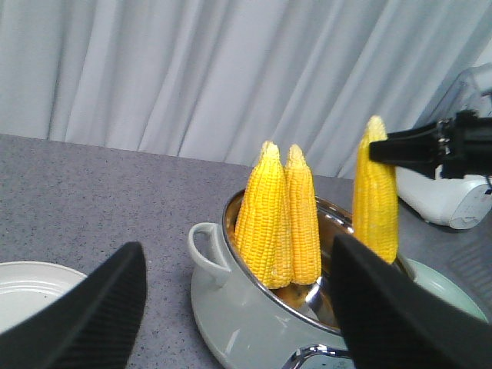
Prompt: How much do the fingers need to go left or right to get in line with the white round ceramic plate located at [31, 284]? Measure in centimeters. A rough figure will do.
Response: Left: 21 cm.

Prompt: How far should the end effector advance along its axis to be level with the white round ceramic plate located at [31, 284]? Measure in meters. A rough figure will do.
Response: Around 0.23 m.

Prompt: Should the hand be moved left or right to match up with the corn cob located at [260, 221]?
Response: Right.

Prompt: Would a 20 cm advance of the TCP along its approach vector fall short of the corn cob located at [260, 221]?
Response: Yes.

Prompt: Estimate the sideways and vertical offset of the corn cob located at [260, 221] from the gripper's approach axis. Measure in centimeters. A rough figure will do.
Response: Right: 3 cm, down: 14 cm.

